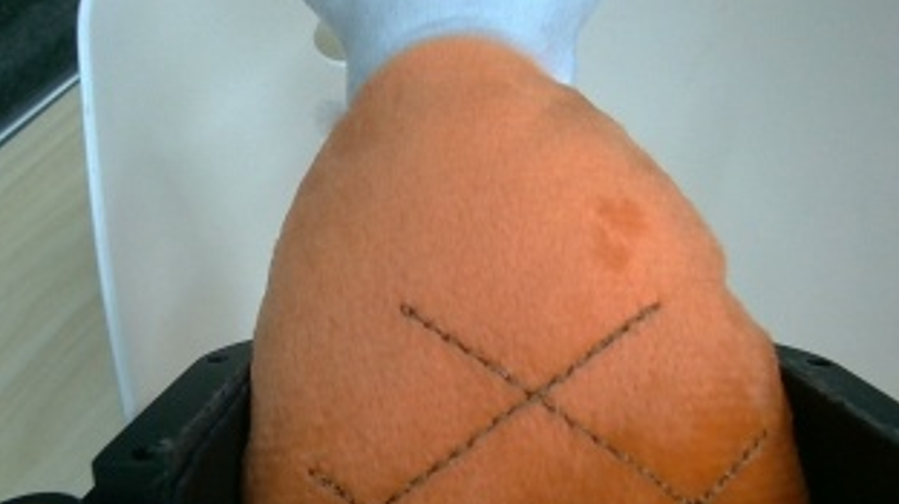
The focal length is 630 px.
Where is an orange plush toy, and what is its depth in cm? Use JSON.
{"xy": [520, 424], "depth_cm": 6.8}
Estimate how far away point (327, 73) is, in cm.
19.7
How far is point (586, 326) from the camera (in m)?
0.07
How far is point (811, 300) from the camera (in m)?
0.21
